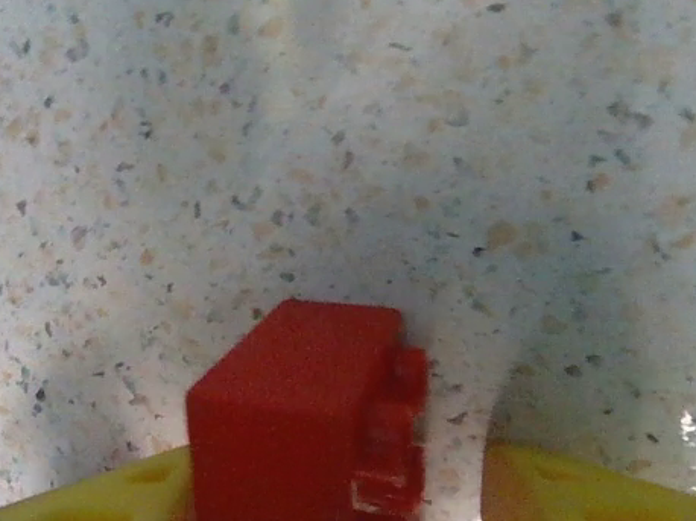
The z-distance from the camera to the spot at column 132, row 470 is 0.080 metres.
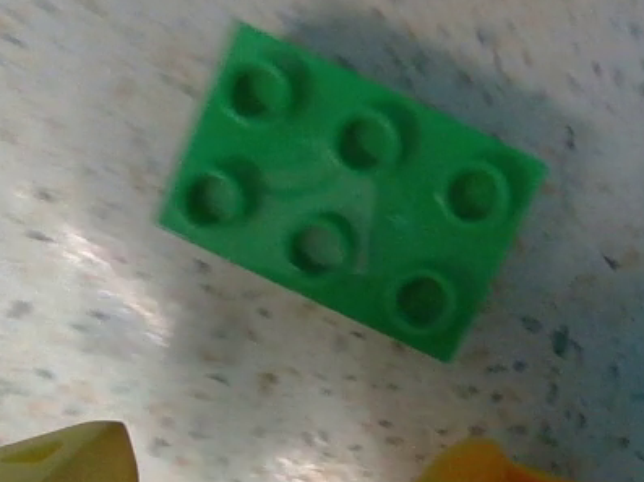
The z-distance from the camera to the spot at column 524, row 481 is 0.097 metres.
